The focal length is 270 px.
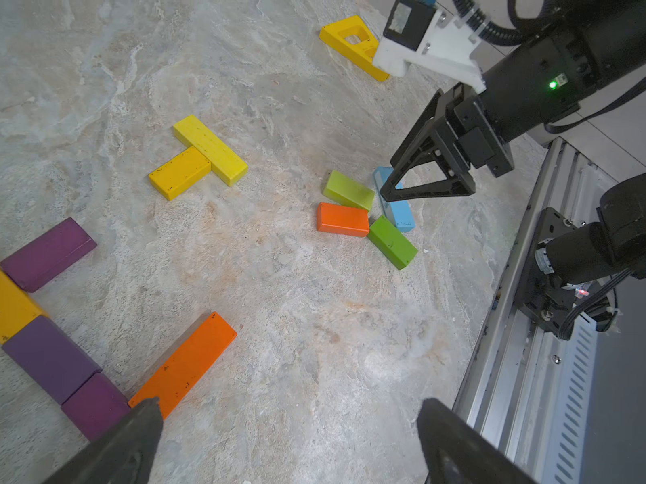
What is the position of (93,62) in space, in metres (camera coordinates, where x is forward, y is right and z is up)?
(0.295, -0.270, 0.198)

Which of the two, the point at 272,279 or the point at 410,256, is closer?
the point at 272,279

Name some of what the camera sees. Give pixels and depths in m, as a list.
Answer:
- long yellow block (210, 149): 0.289 m
- side purple block (48, 253): 0.194 m
- long orange block (185, 365): 0.200 m
- end purple block (95, 404): 0.169 m
- short yellow block (179, 171): 0.265 m

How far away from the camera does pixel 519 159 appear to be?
0.522 m

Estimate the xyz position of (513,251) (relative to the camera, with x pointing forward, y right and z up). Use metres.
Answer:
(0.418, 0.266, -0.014)

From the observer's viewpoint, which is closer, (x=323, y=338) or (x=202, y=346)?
(x=202, y=346)

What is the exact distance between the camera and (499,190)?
0.464m

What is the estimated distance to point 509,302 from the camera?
368 millimetres

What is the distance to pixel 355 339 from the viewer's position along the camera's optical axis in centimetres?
27.5

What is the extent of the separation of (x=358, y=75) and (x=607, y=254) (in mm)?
396

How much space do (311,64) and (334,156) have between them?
0.169m

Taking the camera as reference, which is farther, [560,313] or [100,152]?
[560,313]

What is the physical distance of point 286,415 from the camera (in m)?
0.224

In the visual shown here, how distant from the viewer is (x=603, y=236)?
0.360m

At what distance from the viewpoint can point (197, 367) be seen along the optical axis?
0.202 metres

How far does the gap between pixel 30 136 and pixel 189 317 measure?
23.2 centimetres

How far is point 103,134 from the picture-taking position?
10.40 inches

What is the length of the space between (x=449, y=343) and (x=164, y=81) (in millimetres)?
445
